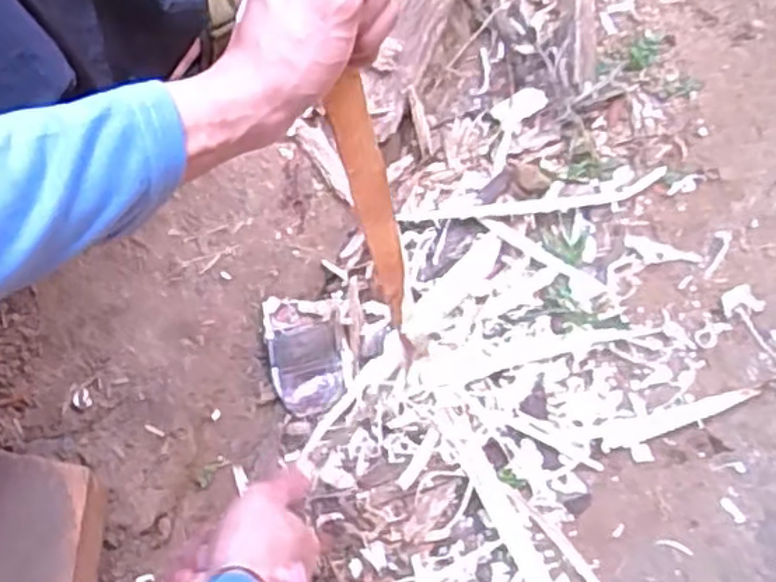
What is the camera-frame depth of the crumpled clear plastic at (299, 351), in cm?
76.0
